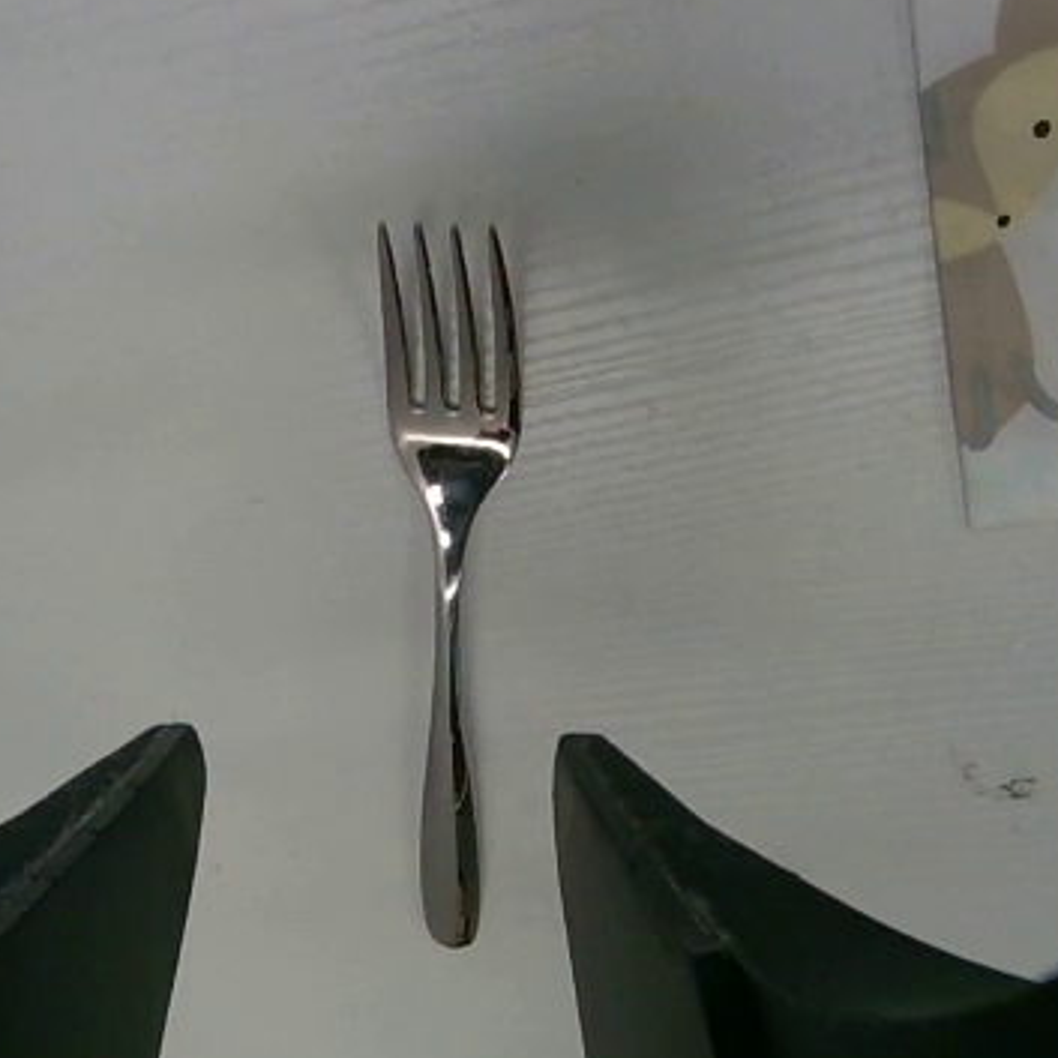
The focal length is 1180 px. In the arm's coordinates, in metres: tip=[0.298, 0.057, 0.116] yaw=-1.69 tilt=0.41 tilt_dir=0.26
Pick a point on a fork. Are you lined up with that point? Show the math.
Fork: pixel (454, 412)
Spot straight below the gripper: (472, 464)
Gap right in the picture ≈ -0.004 m
Gap up in the picture ≈ 0.011 m
Picture right, in the arm's axes = (cos(yaw), sin(yaw)) = (cos(-1.69), sin(-1.69)) = (-0.119, -0.993)
Picture up, in the arm's axes = (-sin(yaw), cos(yaw)) = (0.993, -0.119)
Move = gap right × picture right + gap up × picture up = -0.004 × (-0.119, -0.993) + 0.011 × (0.993, -0.119) = (0.011, 0.003) m
Target = tip + move = (0.298, 0.057) + (0.011, 0.003) = (0.309, 0.060) m
Distance to move = √(0.011² + 0.003²) = 0.011 m
Lined up (within 0.02 m)? 0.011 < 0.02, so yes
